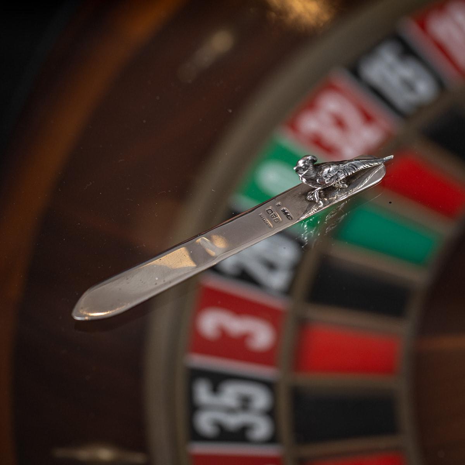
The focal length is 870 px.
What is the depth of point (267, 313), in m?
0.392
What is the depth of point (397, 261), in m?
0.392
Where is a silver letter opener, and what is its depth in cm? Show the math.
Location: (233, 234)
Endpoints: (72, 316), (391, 155)
Size in pixels = √((391 - 72)² + (316 - 155)²) = 357 px
Real size ≈ 13.0 cm
Distance from the camera = focal length × real size / size in pixels = 870 × 13.0 / 357 = 31.7 cm
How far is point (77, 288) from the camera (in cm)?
32.9
